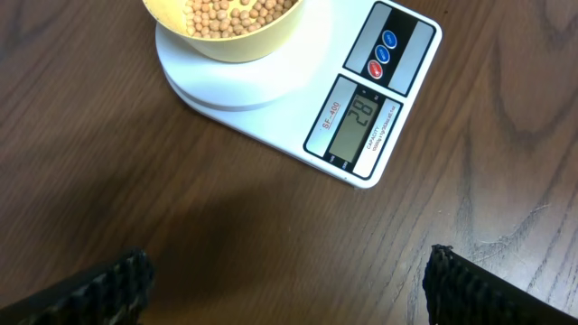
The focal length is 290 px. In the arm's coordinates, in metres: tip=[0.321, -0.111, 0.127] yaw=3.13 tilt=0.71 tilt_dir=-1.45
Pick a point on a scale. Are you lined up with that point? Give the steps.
Scale: at (318, 99)
Where the gripper would land if lowered straight down: (310, 249)
Gap right in the image ~ 0.009 m
Gap up in the image ~ 0.111 m
Image right, in the arm's axes = (cos(yaw), sin(yaw)) = (cos(3.13), sin(3.13)) = (-1.000, 0.012)
Image up, in the arm's axes = (-sin(yaw), cos(yaw)) = (-0.012, -1.000)
Move = gap right * image right + gap up * image up = 0.009 * (-1.000, 0.012) + 0.111 * (-0.012, -1.000) = (-0.010, -0.111) m
Goal = tip + move = (0.321, -0.111) + (-0.010, -0.111) = (0.311, -0.222) m
Distance to move = sqrt((-0.010)**2 + (-0.111)**2) = 0.111 m
Lined up (within 0.02 m)? 0.111 >= 0.02, so no
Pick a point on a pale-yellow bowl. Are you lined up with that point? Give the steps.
Pale-yellow bowl: at (241, 49)
Where the gripper would land if lowered straight down: (310, 249)
Gap right in the image ~ -0.040 m
Gap up in the image ~ 0.129 m
Image right, in the arm's axes = (cos(yaw), sin(yaw)) = (cos(3.13), sin(3.13)) = (-1.000, 0.012)
Image up, in the arm's axes = (-sin(yaw), cos(yaw)) = (-0.012, -1.000)
Move = gap right * image right + gap up * image up = -0.040 * (-1.000, 0.012) + 0.129 * (-0.012, -1.000) = (0.038, -0.129) m
Goal = tip + move = (0.321, -0.111) + (0.038, -0.129) = (0.359, -0.240) m
Distance to move = sqrt(0.038**2 + (-0.129)**2) = 0.134 m
Lined up (within 0.02 m)? 0.134 >= 0.02, so no
